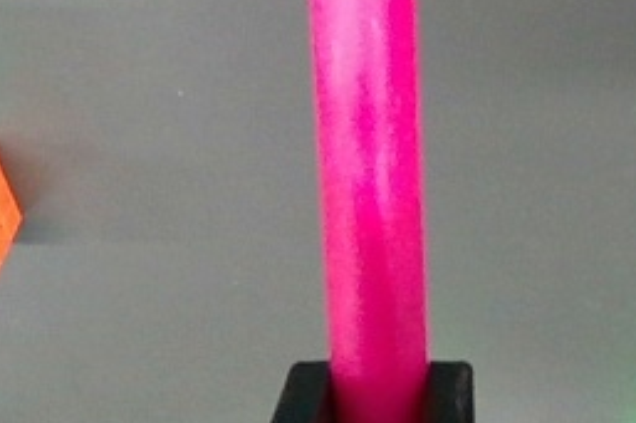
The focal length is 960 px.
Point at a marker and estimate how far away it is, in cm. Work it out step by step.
Location: (367, 186)
Edge pixels: (316, 138), (423, 132)
Span in the image = √((423 - 316)² + (138 - 132)²) = 107 px
Real span ≈ 1.5 cm
Depth = focal length · real span / span in the image = 960 · 1.5 / 107 = 13.5 cm
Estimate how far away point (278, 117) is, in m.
0.404
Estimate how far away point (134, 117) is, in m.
0.409
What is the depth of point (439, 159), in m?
0.416
